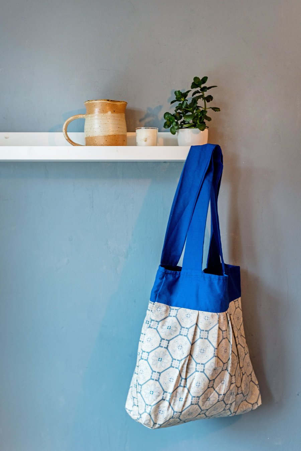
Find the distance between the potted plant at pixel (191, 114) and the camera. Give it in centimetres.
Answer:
Approx. 123.2 centimetres
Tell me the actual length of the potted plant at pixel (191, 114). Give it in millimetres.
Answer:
Approx. 175 millimetres
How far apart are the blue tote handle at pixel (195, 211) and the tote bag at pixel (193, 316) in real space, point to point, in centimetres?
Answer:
Approx. 25.2 centimetres
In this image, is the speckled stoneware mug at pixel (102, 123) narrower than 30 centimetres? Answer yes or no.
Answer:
Yes
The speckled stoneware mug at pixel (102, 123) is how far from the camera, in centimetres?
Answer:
Approx. 123.7 centimetres
